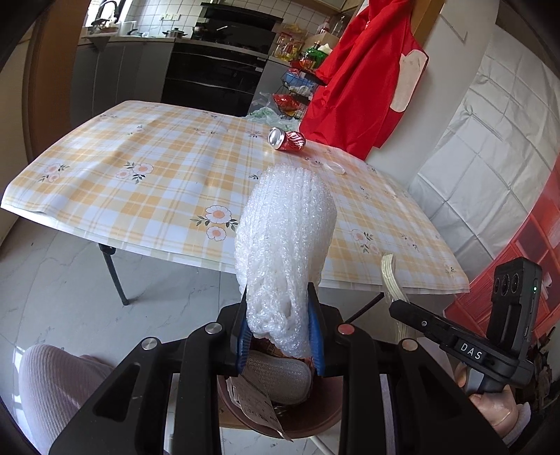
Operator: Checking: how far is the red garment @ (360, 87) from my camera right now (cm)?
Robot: The red garment @ (360, 87) sits about 58.5 centimeters away.
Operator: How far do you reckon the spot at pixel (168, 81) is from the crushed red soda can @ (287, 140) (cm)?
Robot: Around 186.8 centimeters.
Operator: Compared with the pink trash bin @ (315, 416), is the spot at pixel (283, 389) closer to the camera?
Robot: No.
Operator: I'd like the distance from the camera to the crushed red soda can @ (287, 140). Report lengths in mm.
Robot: The crushed red soda can @ (287, 140) sits about 530 millimeters away.
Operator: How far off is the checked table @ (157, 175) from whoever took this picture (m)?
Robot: About 0.317 meters.
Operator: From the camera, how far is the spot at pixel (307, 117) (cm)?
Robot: That's 95.3 centimeters.
